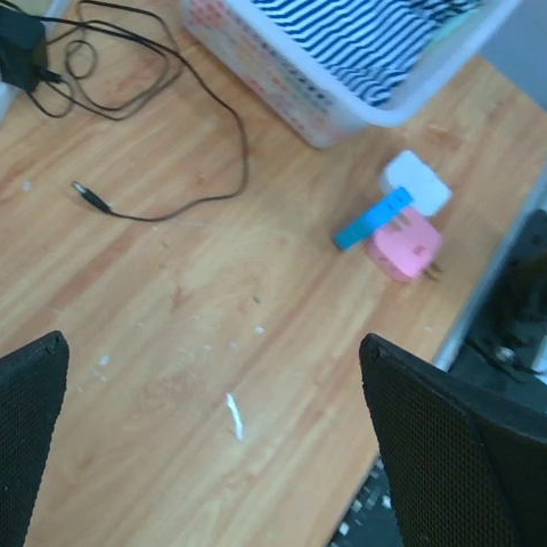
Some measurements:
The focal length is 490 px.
TCP lateral offset to the black adapter (inches): 5.6 left
the black adapter ahead of fingertips along the tool axis (inches): 10.8
